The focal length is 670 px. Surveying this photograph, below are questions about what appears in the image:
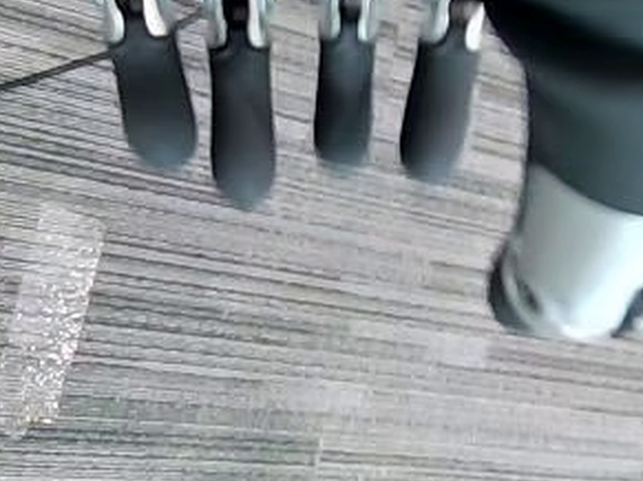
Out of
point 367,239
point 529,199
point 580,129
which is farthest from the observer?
point 367,239

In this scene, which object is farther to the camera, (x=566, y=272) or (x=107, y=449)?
(x=107, y=449)

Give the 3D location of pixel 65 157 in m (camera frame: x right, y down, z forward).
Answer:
(-0.227, -0.074, 0.582)

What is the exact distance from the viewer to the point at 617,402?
34.56 inches

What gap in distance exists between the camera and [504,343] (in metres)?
0.80

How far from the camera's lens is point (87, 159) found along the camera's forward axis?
1.934ft

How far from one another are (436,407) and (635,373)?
29.8 cm

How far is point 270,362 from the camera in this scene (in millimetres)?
678

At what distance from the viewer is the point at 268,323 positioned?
0.67 m

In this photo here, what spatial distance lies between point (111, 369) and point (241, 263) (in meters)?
0.15

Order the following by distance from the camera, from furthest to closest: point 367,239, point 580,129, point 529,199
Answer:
1. point 367,239
2. point 529,199
3. point 580,129

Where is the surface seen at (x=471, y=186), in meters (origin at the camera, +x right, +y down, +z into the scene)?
(0.172, -0.063, 0.762)

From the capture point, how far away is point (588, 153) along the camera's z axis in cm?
9.4

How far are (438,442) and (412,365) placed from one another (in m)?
0.10

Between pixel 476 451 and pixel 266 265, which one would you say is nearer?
pixel 266 265

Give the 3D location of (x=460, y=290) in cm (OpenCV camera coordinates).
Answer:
(15.8, 5.4, 76.8)

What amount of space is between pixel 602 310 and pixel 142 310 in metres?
0.55

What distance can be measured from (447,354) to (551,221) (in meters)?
0.68

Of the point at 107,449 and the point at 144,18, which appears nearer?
the point at 144,18

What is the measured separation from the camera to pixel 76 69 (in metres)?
0.57

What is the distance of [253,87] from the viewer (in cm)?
14.9

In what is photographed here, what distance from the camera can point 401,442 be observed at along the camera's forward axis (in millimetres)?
752

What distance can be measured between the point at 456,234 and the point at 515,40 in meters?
0.68
